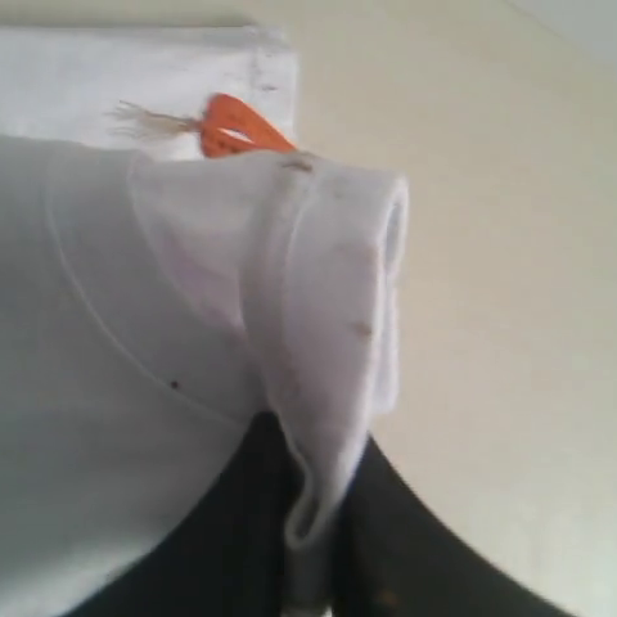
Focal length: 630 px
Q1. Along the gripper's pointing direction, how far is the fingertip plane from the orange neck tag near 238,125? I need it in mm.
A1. 190mm.

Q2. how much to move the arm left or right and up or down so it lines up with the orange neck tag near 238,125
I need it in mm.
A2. 28mm left, 41mm up.

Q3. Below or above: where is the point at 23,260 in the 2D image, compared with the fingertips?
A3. Above.

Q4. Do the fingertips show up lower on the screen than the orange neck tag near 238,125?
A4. Yes.

